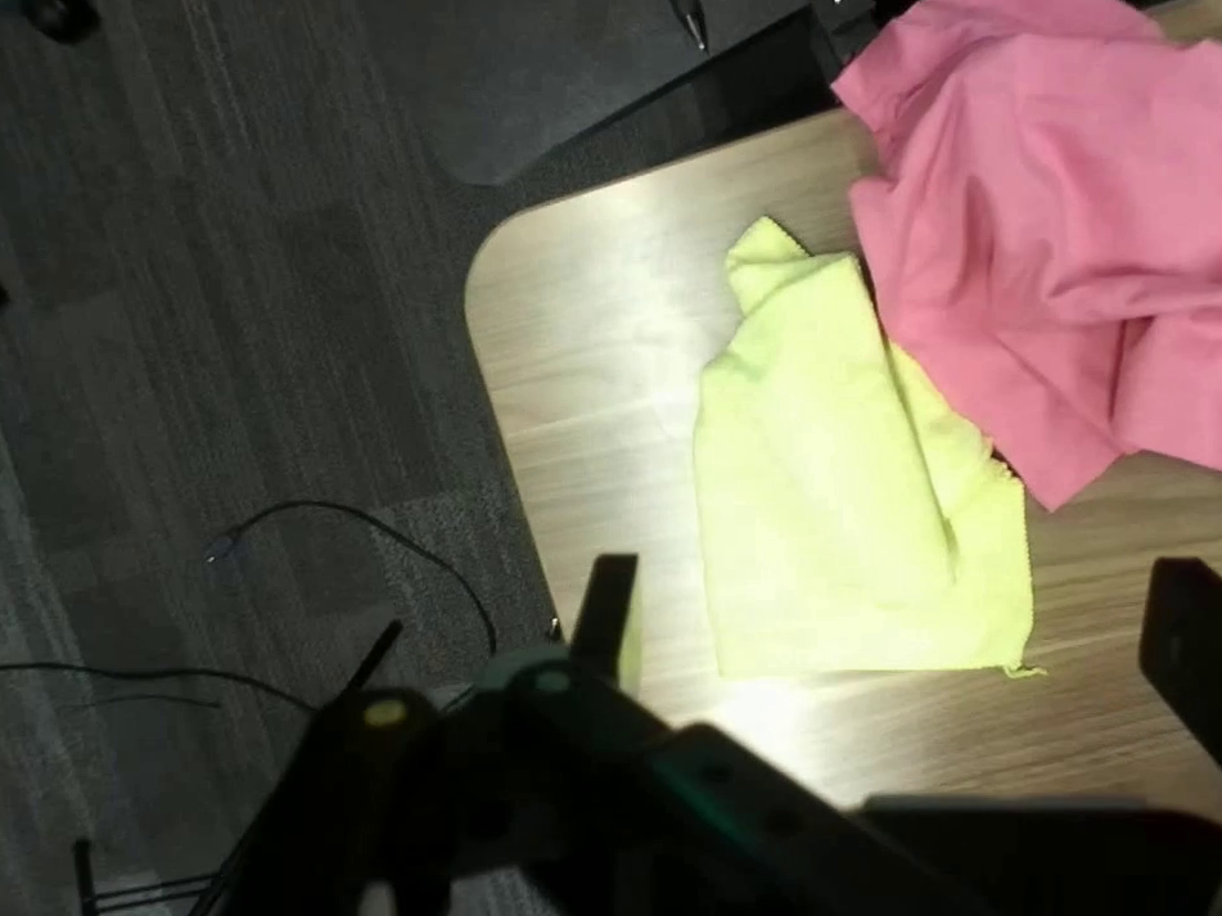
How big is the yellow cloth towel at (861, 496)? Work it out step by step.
Real size ≈ 20.4 cm
Edge pixels: (856, 260), (866, 668)
Size in the image = √((866 - 856)² + (668 - 260)²) = 408 px
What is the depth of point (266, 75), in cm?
121.2
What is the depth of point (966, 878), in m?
0.085
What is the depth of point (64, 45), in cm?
123.7
